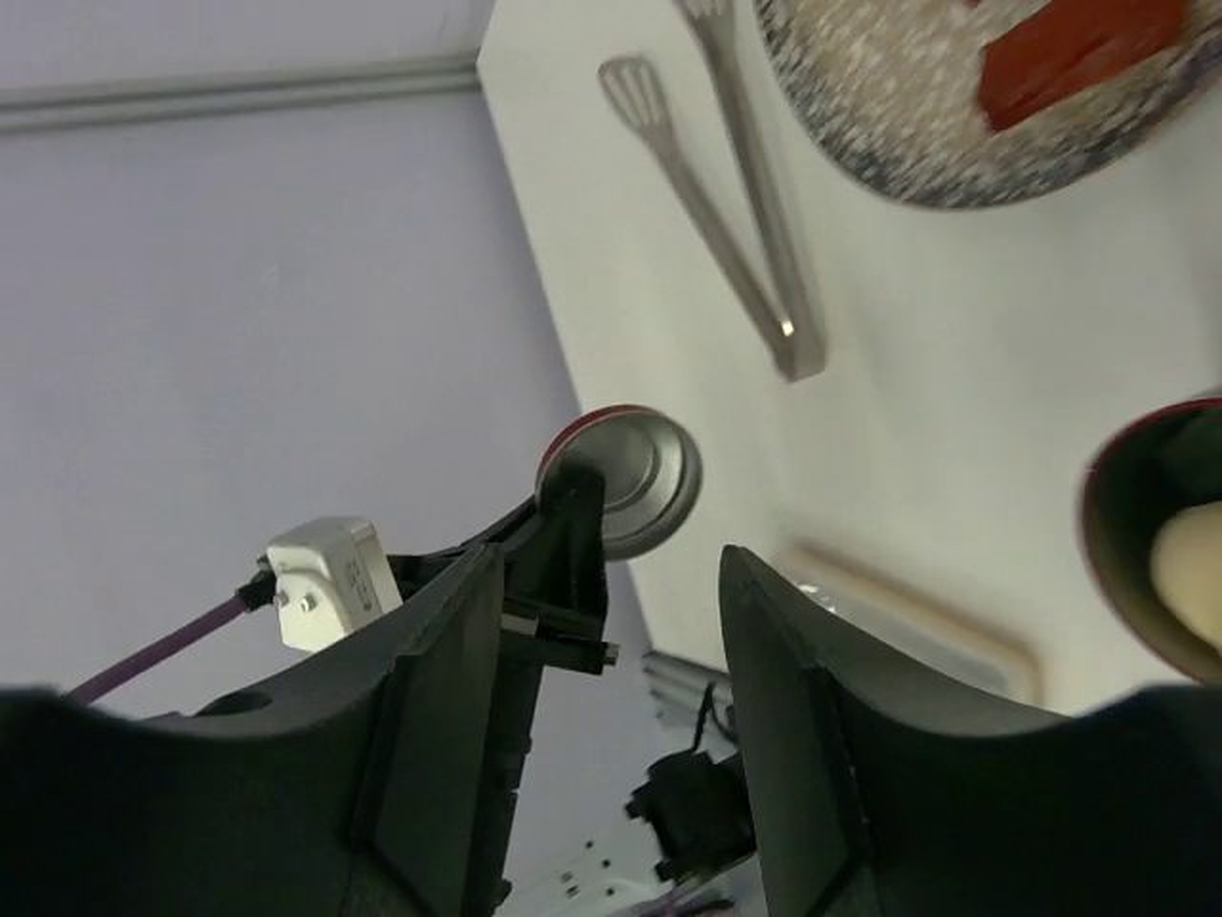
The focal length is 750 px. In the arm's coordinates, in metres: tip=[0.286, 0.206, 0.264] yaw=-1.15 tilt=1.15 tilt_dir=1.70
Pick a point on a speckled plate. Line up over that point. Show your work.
Speckled plate: pixel (881, 75)
Spot straight below the gripper: right of the image
Offset right in the image ≈ -0.201 m
Offset up in the image ≈ 0.051 m
Image right, in the arm's axes = (cos(yaw), sin(yaw)) = (cos(-1.15), sin(-1.15)) = (0.408, -0.913)
Image up, in the arm's axes = (-sin(yaw), cos(yaw)) = (0.913, 0.408)
Move = offset right × image right + offset up × image up = -0.201 × (0.408, -0.913) + 0.051 × (0.913, 0.408) = (-0.035, 0.204) m
New position = tip + move = (0.286, 0.206) + (-0.035, 0.204) = (0.251, 0.410) m
Length of the move = √((-0.035)² + 0.204²) = 0.207 m
Lined up before moving (within 0.02 m)? 0.207 ≥ 0.02, so no
